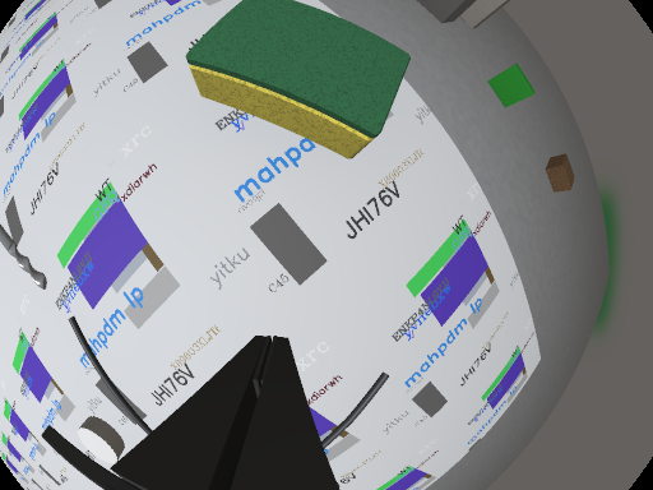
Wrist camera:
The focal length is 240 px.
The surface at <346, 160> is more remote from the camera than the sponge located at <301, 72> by 0.042 m.
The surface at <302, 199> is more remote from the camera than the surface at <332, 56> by 0.035 m.
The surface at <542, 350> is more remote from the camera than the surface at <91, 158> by 1.470 m.
